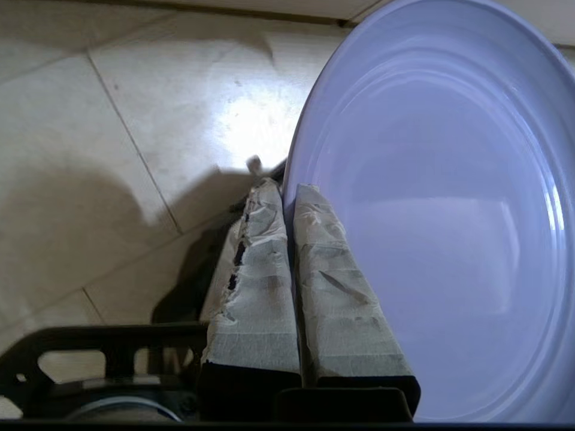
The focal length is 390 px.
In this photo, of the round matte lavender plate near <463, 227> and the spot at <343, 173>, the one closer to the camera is the spot at <343, 173>.
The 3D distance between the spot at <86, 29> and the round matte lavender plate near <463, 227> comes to 602 mm.
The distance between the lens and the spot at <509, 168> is 195 mm.
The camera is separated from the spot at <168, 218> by 644 mm.
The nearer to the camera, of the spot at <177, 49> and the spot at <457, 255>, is the spot at <457, 255>.
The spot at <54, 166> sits 565 mm from the camera.
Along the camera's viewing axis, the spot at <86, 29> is 556 mm out.
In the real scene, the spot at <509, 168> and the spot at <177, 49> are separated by 558 mm, point to point.
